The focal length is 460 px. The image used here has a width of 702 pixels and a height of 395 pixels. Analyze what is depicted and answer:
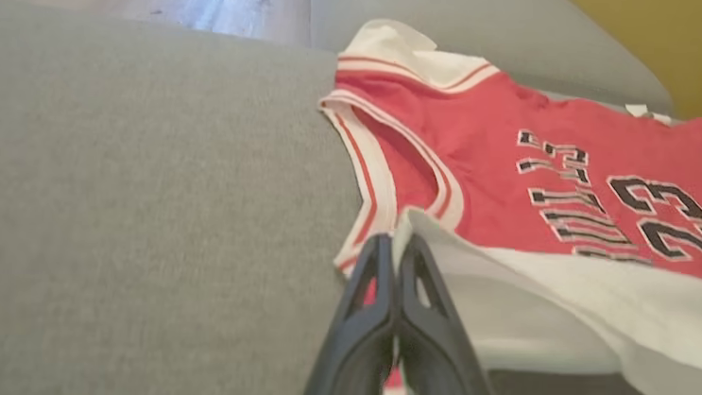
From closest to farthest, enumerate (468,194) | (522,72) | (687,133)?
1. (468,194)
2. (687,133)
3. (522,72)

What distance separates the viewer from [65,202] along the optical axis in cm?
22.1

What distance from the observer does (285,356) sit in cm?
18.5

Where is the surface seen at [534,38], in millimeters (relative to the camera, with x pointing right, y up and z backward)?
(278, 243, -681)

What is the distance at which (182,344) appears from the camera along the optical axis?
0.593 feet

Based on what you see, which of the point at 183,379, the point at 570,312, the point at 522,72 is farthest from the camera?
the point at 522,72

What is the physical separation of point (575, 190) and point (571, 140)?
0.250ft

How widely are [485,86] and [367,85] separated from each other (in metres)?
0.110

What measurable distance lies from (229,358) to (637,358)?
14.1 cm

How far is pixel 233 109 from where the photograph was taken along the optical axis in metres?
0.304

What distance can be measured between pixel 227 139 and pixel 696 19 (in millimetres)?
859

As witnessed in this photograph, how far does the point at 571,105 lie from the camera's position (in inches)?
16.42

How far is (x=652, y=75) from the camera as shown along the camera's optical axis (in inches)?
29.15

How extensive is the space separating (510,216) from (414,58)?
0.594 ft

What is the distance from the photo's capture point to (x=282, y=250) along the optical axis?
0.222 meters

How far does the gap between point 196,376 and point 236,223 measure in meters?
0.078

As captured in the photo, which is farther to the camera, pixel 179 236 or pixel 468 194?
pixel 468 194

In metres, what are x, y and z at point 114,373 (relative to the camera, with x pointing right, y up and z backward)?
(-0.084, -0.063, -0.169)

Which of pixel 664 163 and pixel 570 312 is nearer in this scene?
pixel 570 312

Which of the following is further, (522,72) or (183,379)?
(522,72)

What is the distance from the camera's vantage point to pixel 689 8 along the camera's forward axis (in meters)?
0.760

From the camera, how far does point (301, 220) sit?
0.238 m

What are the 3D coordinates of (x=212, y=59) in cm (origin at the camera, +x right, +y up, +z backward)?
(-10.3, 10.4, -35.8)
